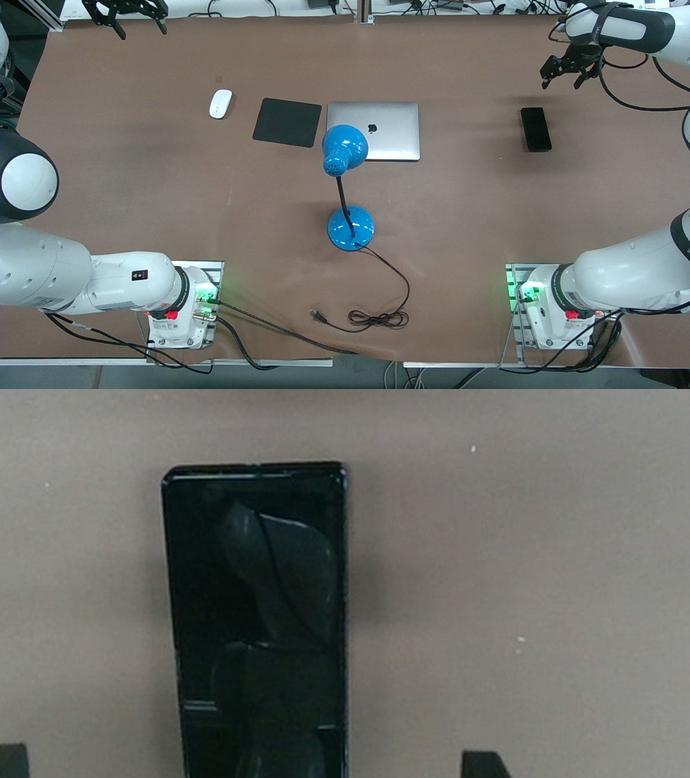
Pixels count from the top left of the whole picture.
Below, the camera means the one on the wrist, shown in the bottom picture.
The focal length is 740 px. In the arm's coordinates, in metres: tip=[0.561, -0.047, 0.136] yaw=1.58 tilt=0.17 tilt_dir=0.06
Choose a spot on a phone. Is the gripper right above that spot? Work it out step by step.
Phone: at (256, 634)
Going straight down, the gripper lands at: (266, 562)
Error right in the image ≈ -0.005 m
Error up in the image ≈ -0.032 m
Image right, in the arm's axes = (cos(yaw), sin(yaw)) = (cos(1.58), sin(1.58)) = (-0.009, 1.000)
Image up, in the arm's axes = (-sin(yaw), cos(yaw)) = (-1.000, -0.009)
Move = error right × image right + error up × image up = -0.005 × (-0.009, 1.000) + (-0.032) × (-1.000, -0.009) = (0.032, -0.005) m
Target = tip + move = (0.561, -0.047) + (0.032, -0.005) = (0.593, -0.052) m
Distance to move = √(0.032² + (-0.005)²) = 0.032 m
Lined up (within 0.02 m)? 0.032 ≥ 0.02, so no
